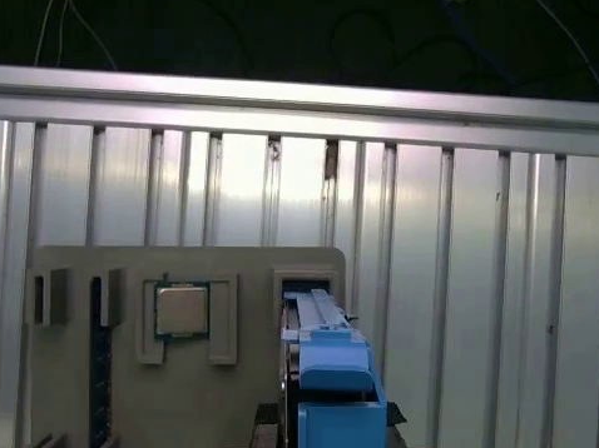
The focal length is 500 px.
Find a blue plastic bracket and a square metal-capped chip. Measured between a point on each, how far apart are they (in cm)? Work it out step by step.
Blue plastic bracket: pixel (335, 431), depth ≈ 11.7 cm
Square metal-capped chip: pixel (179, 310), depth ≈ 32.0 cm
Difference across the image ≈ 8.2 cm
Depth difference = 32.0 - 11.7 = 20.3 cm
Distance = √(difference across the image² + depth difference²) = √(8.2² + 20.3²) = 21.9 cm
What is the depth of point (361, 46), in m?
1.178
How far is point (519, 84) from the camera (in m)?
1.189
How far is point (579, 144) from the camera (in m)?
0.343
